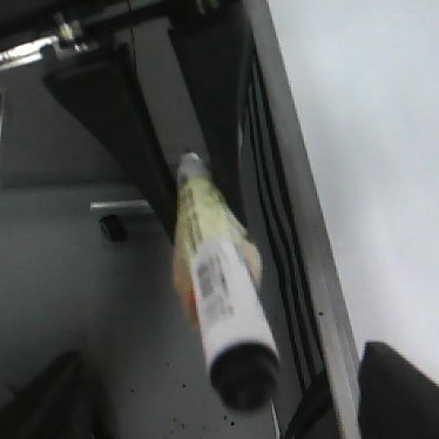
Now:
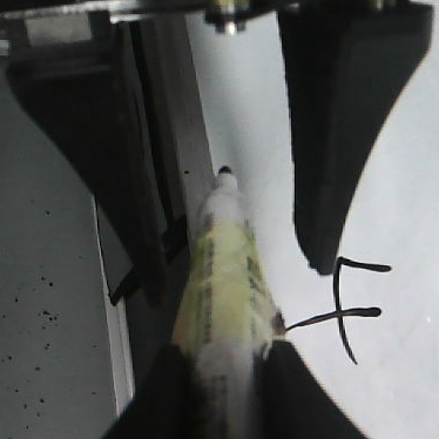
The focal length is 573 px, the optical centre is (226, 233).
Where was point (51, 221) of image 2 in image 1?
hidden
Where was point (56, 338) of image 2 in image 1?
out of view
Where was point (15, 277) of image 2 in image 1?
[199, 416]
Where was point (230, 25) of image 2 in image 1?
moved
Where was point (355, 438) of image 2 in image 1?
on the gripper
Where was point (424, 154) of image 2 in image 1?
out of view
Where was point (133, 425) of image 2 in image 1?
on the gripper
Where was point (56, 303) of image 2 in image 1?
out of view
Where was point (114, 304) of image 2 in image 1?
out of view
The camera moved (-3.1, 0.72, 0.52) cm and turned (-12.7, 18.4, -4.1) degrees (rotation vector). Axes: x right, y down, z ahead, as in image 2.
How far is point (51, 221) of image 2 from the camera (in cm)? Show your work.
Same point in image 1: hidden, so can't triangulate
Depth ≈ 112.5 cm
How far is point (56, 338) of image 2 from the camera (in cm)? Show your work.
Same point in image 1: out of view, so can't triangulate
Depth ≈ 104.7 cm
